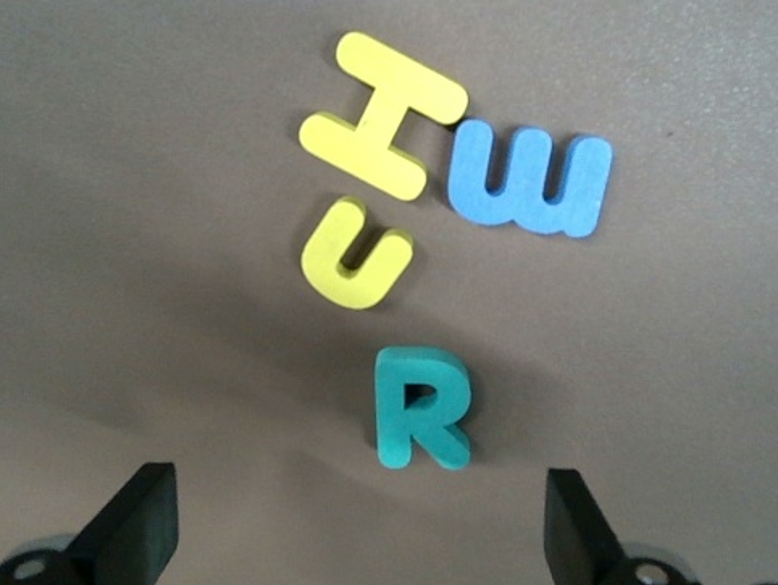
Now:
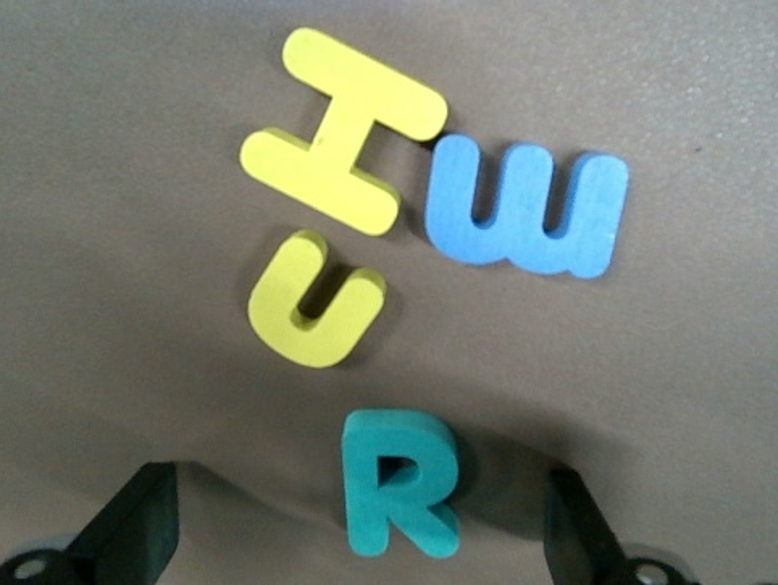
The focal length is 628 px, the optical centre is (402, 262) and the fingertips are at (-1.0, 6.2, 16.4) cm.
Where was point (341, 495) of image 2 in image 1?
[373, 416]
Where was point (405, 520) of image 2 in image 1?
[425, 437]
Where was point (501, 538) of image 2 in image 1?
[502, 454]
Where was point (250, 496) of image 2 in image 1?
[296, 417]
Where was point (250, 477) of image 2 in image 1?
[296, 400]
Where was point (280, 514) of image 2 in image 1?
[319, 431]
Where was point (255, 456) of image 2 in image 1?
[301, 383]
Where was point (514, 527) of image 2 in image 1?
[513, 446]
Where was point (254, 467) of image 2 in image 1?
[299, 392]
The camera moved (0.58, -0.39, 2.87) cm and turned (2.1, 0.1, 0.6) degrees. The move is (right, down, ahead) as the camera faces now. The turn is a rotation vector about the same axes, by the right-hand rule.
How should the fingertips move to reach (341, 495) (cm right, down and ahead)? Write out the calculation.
Match in image 1: (373, 416)
Lens distortion: small
With the camera's turn undone = (373, 416) rotated by (-2.1, -0.1, -0.6) degrees = (373, 441)
Parallax in y = 441 - 495 = -54 px
Pixels from centre = 441 - 262 = 179 px
Depth = (focal length * move down - pixels from centre * move ahead) / parallax = (628 * (-0.39) - 179 * 2.87) / (-54) = (-244.92 - 513.73) / (-54) = -758.65 / (-54) = 14.0 cm
Right of the camera = (x - centre x) * depth / focal length = (341 - 402) * 14.0 / 628 = -1.4 cm
Down from the camera = (y - centre y) * depth / focal length = (495 - 262) * 14.0 / 628 = 5.2 cm
Offset = (right, down, depth) - fingertips = (-1.4, 5.2, 14.0) - (-1.0, 6.2, 16.4) = (-0.4, -1.0, -2.4) cm
Between the fingers? maybe
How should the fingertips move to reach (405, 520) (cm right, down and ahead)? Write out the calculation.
Match in image 1: (425, 437)
Lens distortion: small
With the camera's turn undone = (425, 437) rotated by (-2.1, -0.1, -0.6) degrees = (426, 462)
Parallax in y = 462 - 520 = -58 px
Pixels from centre = 462 - 262 = 200 px
Depth = (focal length * move down - pixels from centre * move ahead) / parallax = (628 * (-0.39) - 200 * 2.87) / (-58) = (-244.92 - 574) / (-58) = -818.92 / (-58) = 14.1 cm
Right of the camera = (x - centre x) * depth / focal length = (405 - 402) * 14.1 / 628 = 0.1 cm
Down from the camera = (y - centre y) * depth / focal length = (520 - 262) * 14.1 / 628 = 5.8 cm
Offset = (right, down, depth) - fingertips = (0.1, 5.8, 14.1) - (-1.0, 6.2, 16.4) = (1.1, -0.4, -2.3) cm
Between the fingers? yes
